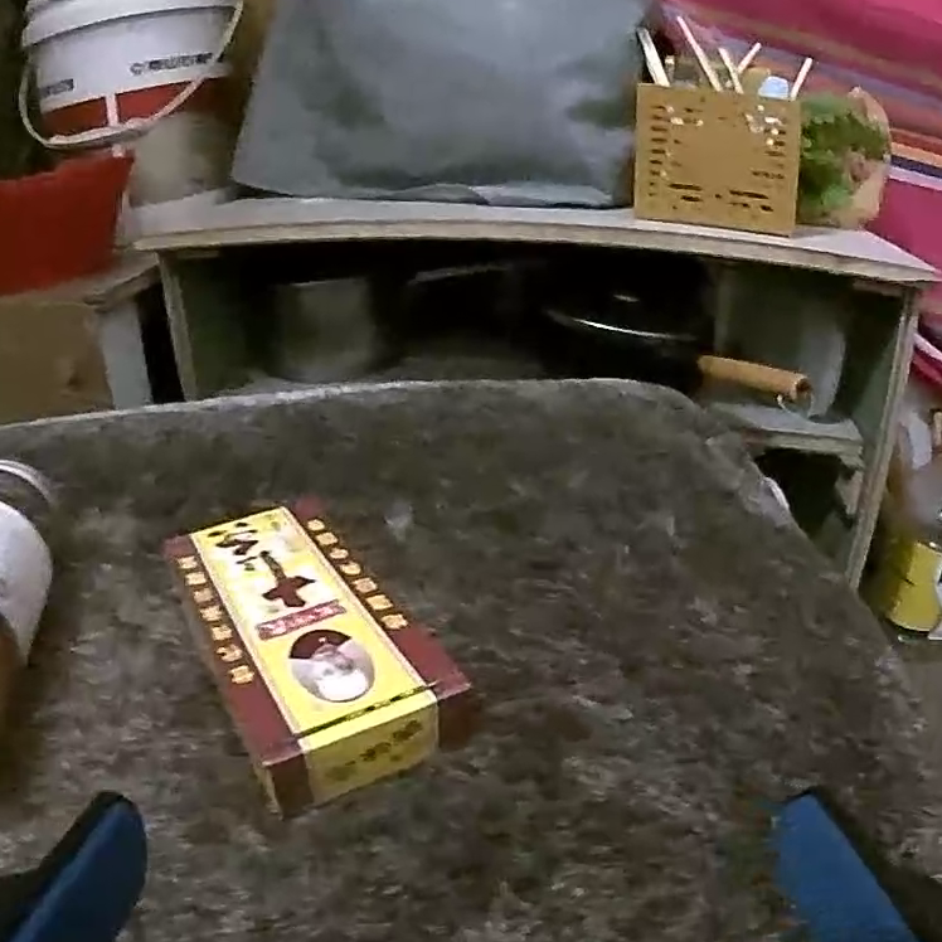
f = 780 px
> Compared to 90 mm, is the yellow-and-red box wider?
no
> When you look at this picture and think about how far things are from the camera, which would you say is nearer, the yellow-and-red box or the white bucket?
yellow-and-red box
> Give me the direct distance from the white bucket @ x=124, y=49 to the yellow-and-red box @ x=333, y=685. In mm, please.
902
